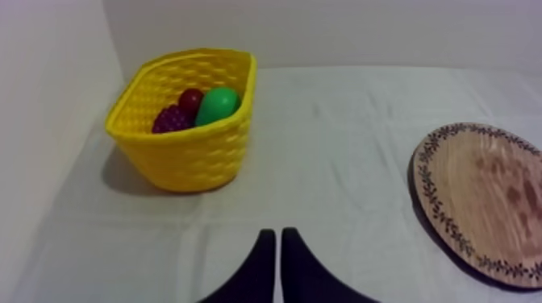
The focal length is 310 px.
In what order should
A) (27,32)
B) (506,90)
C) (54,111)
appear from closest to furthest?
(27,32), (54,111), (506,90)

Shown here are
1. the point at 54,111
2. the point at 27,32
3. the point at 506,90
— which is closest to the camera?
the point at 27,32

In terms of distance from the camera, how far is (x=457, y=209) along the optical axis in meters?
0.324

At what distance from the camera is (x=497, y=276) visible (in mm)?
250

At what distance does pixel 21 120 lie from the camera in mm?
332

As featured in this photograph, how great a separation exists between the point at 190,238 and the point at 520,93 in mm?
669

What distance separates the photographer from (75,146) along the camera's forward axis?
46.2cm

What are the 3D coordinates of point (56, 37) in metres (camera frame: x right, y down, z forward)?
(-0.353, -0.192, 0.396)

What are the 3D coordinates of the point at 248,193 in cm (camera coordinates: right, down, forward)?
(-2.8, 4.9, 38.4)

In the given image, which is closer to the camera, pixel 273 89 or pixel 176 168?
pixel 176 168

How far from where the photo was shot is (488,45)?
53.9 centimetres

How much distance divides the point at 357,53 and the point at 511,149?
357mm

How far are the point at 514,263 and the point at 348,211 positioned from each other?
0.711ft

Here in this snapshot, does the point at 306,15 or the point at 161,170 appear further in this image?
the point at 306,15

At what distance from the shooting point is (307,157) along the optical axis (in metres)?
0.424

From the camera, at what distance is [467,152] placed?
0.392 meters

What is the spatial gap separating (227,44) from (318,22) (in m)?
0.189

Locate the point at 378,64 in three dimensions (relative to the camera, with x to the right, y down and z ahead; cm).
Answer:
(22.5, -18.6, 60.5)

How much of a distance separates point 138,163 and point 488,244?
0.424 m

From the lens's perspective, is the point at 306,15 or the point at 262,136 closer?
the point at 262,136

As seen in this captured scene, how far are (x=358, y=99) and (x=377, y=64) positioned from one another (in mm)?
148

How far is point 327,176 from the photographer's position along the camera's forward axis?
39.6 centimetres

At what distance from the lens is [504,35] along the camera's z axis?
1.686ft
